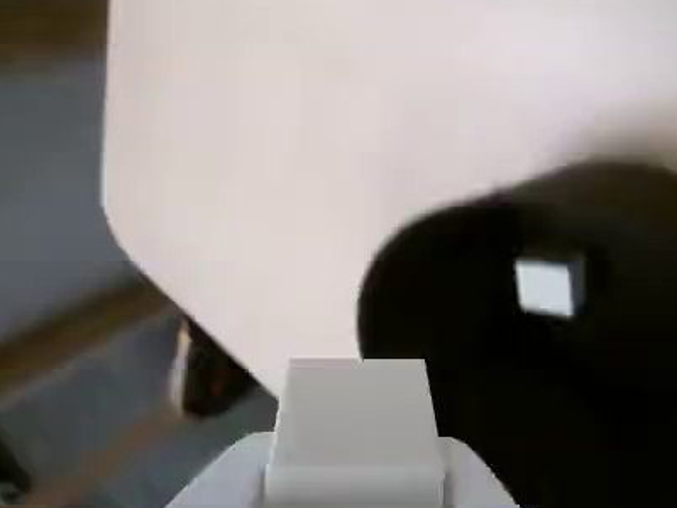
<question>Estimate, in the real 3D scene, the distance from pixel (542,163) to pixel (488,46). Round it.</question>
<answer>2 inches</answer>
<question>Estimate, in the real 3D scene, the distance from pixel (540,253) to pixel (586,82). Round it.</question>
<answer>3 inches</answer>
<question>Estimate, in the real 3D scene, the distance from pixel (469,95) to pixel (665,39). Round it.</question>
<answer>3 inches</answer>
